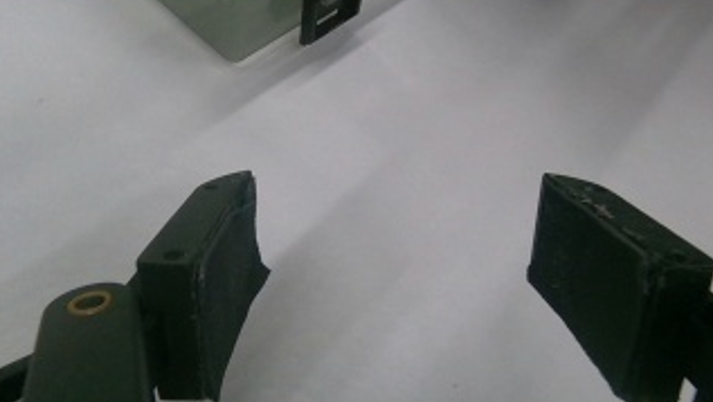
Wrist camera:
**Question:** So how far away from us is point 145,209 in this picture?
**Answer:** Around 13.1 cm.

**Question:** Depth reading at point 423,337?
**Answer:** Its depth is about 13.6 cm.

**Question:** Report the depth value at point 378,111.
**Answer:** Point 378,111 sits about 16.8 cm away.

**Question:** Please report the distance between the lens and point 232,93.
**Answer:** 15.5 cm or so.

